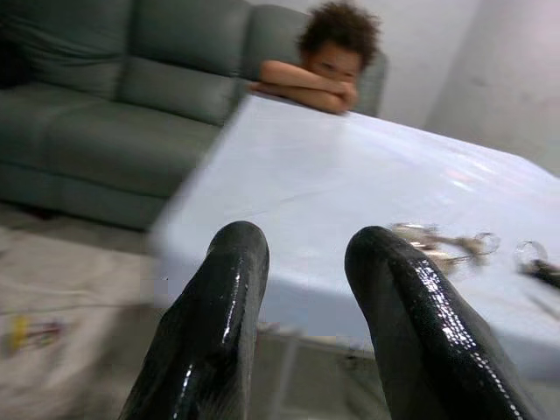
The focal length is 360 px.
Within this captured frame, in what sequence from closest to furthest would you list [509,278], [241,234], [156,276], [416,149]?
1. [241,234]
2. [156,276]
3. [509,278]
4. [416,149]

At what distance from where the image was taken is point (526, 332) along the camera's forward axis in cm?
25.8

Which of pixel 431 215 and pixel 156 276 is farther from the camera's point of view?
pixel 431 215

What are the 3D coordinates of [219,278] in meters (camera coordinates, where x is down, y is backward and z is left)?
(0.014, -0.069, 0.013)

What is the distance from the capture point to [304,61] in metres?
0.899

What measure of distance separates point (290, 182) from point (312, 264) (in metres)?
0.150

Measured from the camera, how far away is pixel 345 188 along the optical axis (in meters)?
0.420

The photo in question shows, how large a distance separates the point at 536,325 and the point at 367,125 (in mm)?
638

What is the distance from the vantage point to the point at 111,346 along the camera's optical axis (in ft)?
3.063

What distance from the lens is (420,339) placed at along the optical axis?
0.062 meters

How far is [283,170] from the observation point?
420 millimetres

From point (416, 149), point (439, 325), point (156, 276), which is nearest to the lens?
point (439, 325)

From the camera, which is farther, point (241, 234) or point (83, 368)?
point (83, 368)

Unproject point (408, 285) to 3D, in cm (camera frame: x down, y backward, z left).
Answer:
(1.6, -7.0, -2.4)

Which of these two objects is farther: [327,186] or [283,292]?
[327,186]

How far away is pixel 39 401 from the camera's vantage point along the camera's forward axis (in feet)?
2.617

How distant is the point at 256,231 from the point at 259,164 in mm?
320

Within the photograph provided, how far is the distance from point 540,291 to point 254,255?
1.117 ft

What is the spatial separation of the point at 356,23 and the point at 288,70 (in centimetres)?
20.1

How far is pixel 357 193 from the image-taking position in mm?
415

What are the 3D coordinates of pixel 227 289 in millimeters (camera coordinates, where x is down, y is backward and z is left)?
(16, -66, 11)

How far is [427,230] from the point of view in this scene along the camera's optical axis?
1.203 ft

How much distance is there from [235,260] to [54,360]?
104.8cm
